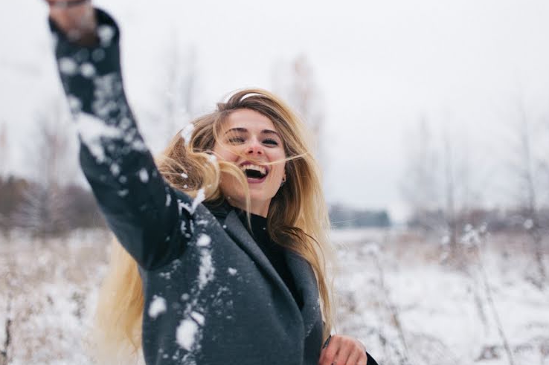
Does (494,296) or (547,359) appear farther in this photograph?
(494,296)

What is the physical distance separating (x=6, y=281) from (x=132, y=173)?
3105 mm

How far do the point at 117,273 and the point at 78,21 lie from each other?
78 cm

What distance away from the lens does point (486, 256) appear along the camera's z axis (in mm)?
11279

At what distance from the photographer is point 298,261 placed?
4.71ft

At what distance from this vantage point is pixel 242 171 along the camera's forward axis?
1.28m

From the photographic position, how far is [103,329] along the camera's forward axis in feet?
4.38

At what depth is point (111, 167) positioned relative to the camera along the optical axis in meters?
0.70

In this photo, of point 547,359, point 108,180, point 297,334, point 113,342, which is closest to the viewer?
point 108,180

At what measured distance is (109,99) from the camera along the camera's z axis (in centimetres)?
68

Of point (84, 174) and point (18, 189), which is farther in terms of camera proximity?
point (18, 189)

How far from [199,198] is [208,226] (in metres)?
0.08

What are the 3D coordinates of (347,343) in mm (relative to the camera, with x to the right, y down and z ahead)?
(224, 491, 1297)

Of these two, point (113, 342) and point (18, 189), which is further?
point (18, 189)

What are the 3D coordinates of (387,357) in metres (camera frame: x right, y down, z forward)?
(1.02, 1.58, 3.85)

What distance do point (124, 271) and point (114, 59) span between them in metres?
0.70

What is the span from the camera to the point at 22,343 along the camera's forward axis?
10.8ft

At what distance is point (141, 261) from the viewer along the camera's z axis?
32.8 inches

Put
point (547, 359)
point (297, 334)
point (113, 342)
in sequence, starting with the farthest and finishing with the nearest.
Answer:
point (547, 359) > point (113, 342) > point (297, 334)

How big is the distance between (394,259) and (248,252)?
435 inches

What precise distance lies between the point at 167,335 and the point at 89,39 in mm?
617

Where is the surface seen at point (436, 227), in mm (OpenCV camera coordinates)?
(6816, 1906, 17683)

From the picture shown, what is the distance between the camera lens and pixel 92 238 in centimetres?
1352
